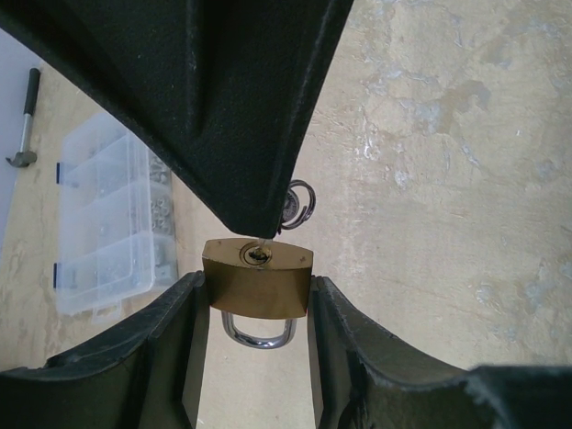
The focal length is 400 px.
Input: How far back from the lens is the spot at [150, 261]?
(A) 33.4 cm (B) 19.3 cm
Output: (A)
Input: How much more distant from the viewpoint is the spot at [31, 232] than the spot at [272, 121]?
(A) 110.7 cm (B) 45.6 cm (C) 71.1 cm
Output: (B)
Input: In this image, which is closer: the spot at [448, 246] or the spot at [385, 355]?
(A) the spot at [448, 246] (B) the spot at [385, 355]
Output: (B)
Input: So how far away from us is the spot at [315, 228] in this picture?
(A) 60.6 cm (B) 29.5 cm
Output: (B)
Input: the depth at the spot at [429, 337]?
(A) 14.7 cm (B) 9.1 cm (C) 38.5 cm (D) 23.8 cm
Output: (D)
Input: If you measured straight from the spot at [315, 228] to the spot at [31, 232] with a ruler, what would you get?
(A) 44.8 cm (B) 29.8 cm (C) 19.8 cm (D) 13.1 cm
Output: (A)
